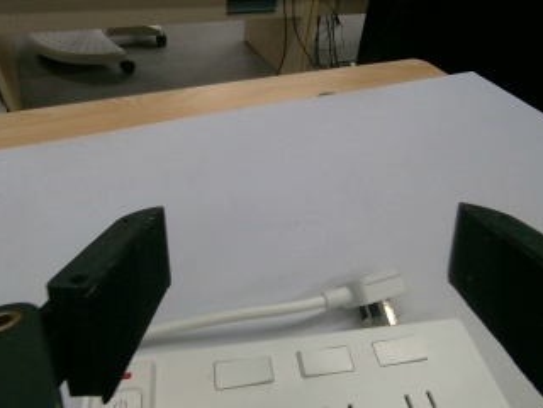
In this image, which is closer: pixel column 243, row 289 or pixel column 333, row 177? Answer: pixel column 243, row 289
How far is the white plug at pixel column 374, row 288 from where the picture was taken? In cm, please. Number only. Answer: 22.4
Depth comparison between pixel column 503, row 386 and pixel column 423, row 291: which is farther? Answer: pixel column 423, row 291
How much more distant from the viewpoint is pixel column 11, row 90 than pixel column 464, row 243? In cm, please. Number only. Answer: 117.3
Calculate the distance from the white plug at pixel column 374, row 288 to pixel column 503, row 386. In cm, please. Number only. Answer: 9.9
